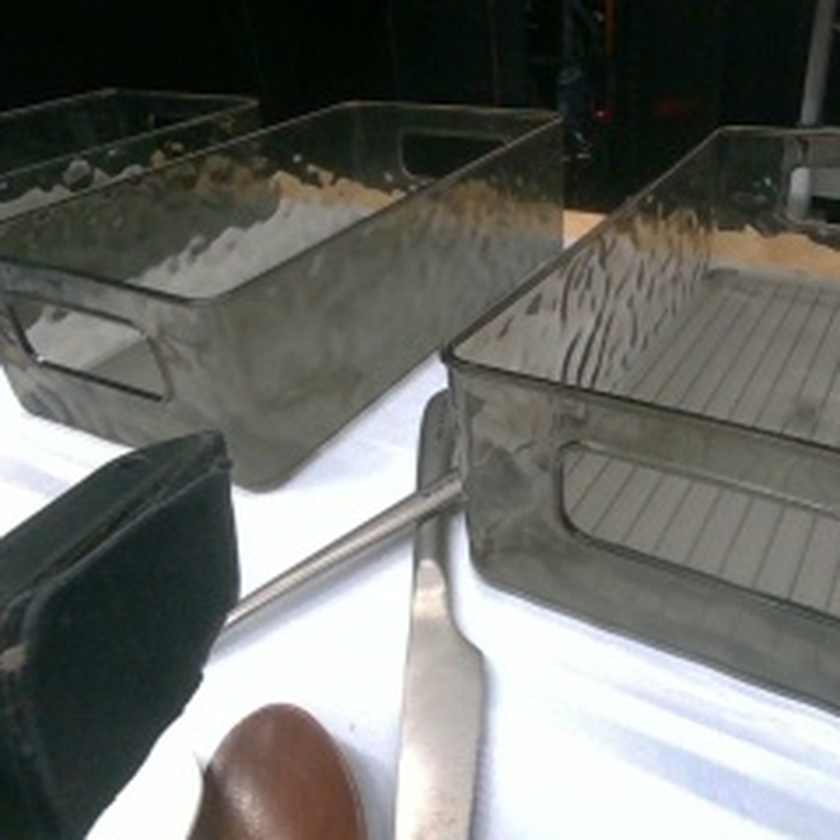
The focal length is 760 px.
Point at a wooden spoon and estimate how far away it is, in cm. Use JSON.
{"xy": [278, 778], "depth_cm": 16.3}
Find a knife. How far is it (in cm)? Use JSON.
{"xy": [432, 796], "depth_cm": 17.2}
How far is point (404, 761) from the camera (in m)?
0.18
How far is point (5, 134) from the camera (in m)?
0.51
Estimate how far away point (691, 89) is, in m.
1.75
